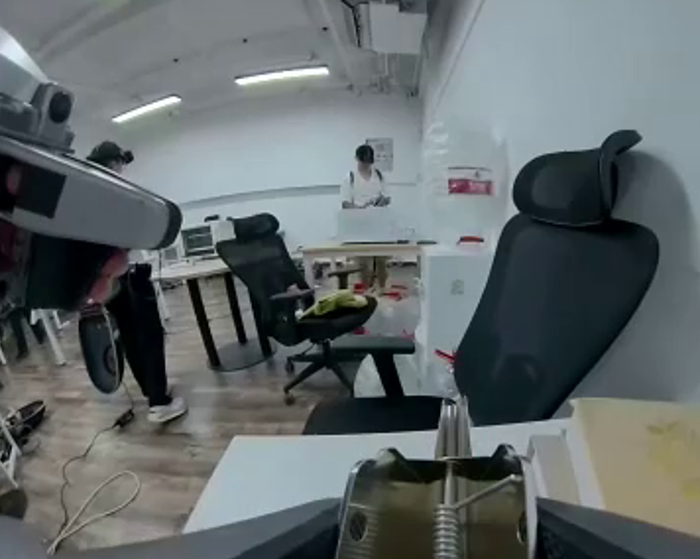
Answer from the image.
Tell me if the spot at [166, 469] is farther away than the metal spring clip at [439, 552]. yes
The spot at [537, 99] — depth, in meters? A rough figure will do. 0.77 meters
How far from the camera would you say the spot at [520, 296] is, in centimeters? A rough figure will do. 58 centimeters
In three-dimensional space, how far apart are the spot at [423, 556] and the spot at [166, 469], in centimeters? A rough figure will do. 181 centimeters
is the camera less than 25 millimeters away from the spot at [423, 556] no
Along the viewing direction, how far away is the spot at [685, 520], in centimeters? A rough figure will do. 6 centimeters
